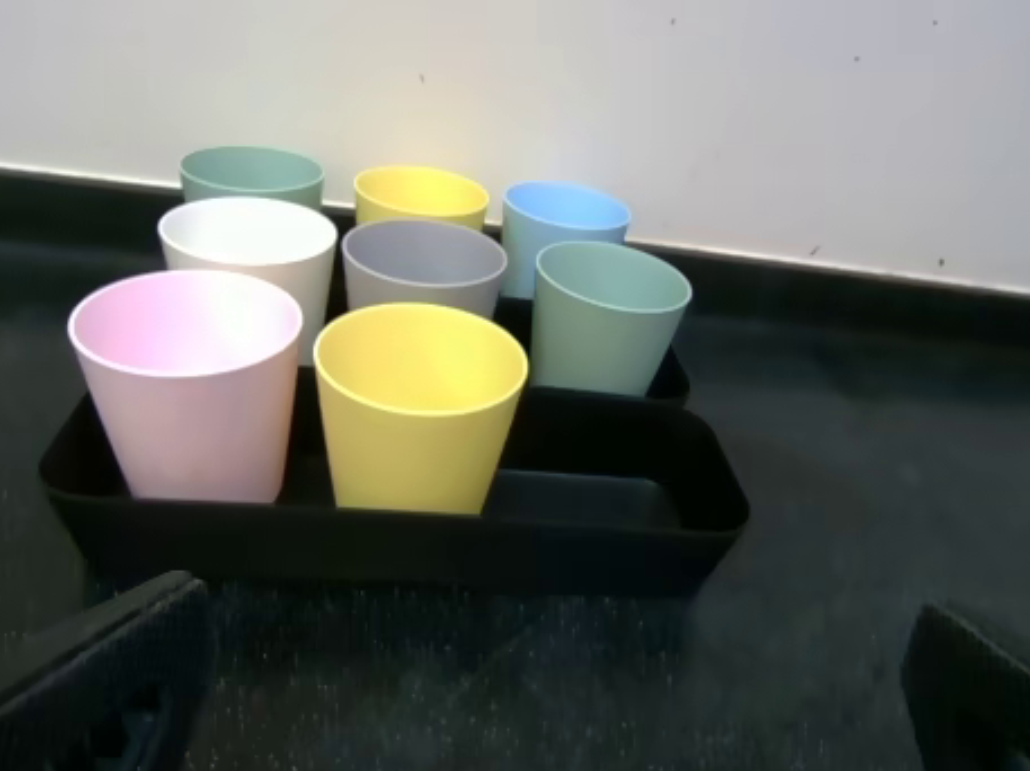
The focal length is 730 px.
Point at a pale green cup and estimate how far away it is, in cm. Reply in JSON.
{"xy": [605, 307], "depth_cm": 31.5}
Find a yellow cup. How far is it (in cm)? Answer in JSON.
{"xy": [418, 361], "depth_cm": 29.0}
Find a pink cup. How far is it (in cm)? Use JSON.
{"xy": [183, 334], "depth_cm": 28.1}
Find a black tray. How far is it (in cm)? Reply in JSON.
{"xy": [638, 472], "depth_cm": 34.9}
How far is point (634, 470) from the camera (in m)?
0.348
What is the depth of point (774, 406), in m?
0.441
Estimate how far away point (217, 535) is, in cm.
25.9
